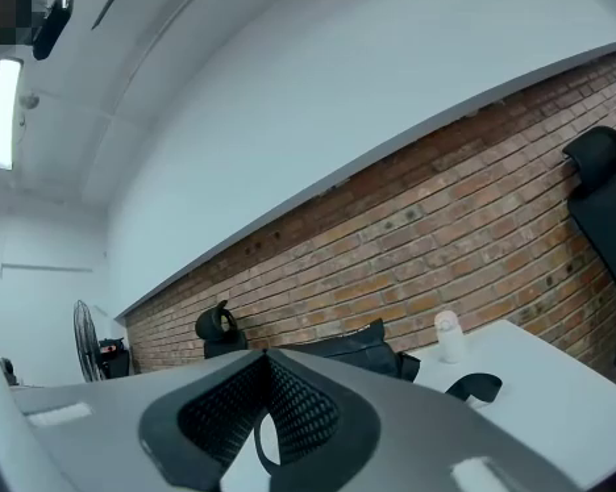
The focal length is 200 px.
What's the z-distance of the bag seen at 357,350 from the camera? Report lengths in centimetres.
39.7 cm
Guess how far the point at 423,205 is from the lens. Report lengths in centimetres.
66.5 cm
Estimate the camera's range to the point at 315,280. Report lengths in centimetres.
80.2 cm
